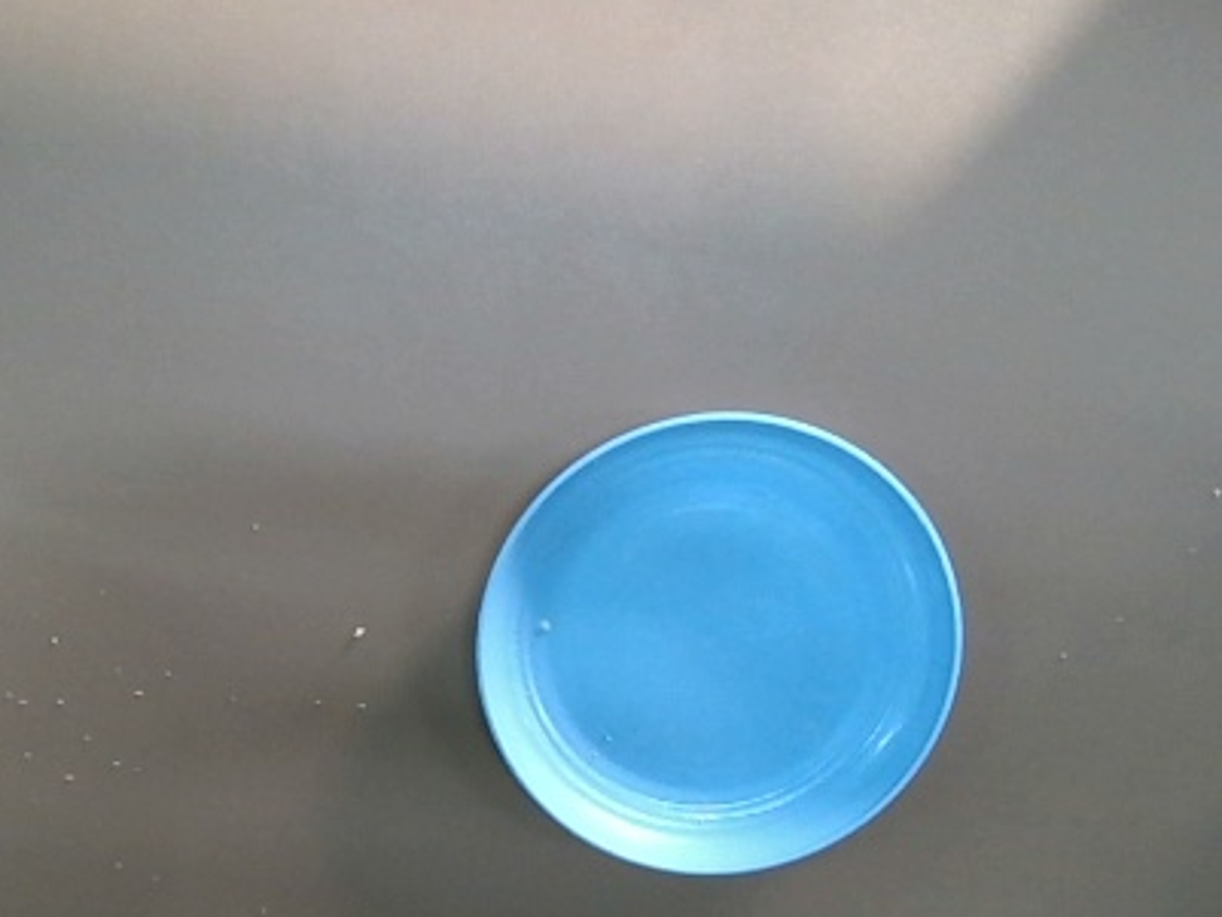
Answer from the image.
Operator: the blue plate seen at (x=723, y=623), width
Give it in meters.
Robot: 0.20 meters or so.
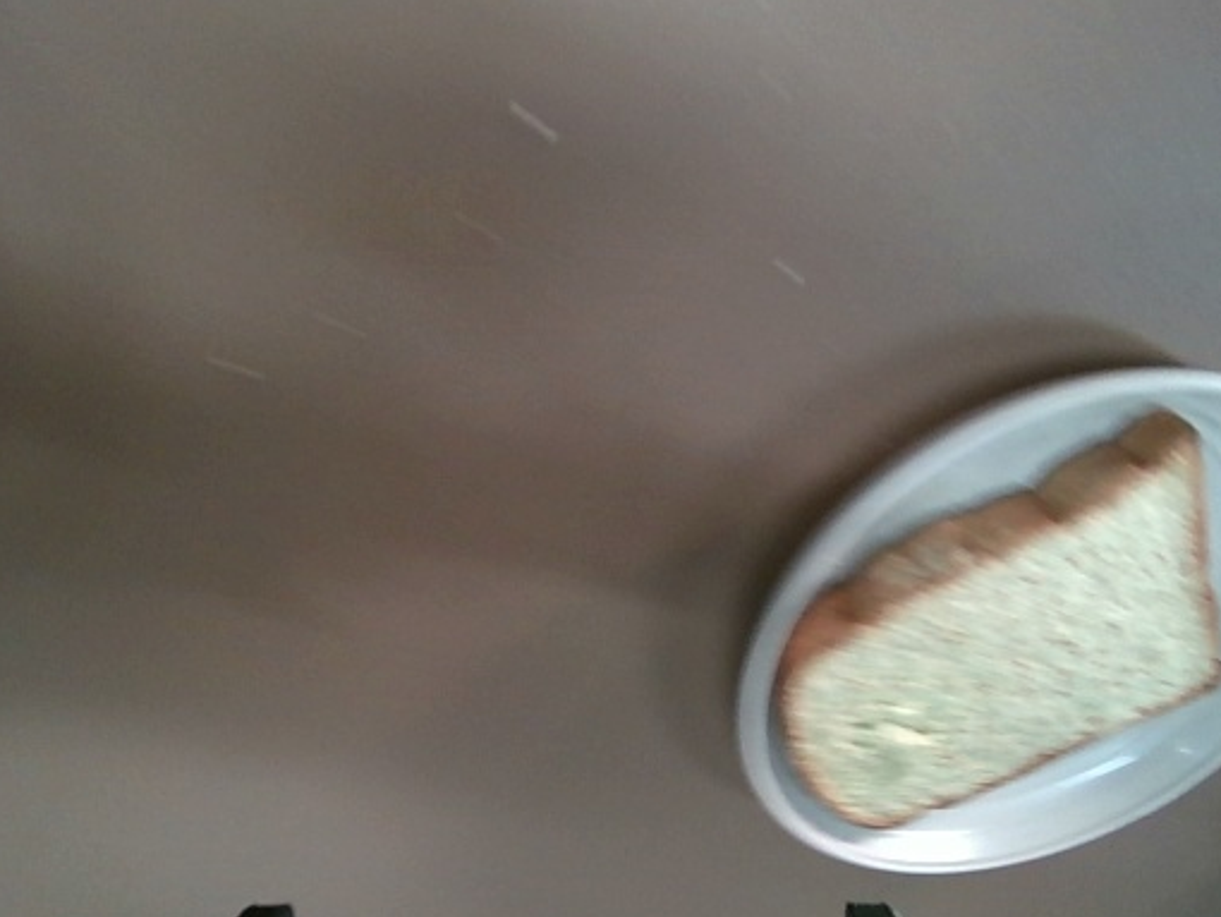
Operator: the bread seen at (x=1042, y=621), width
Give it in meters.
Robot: 0.15 meters or so.
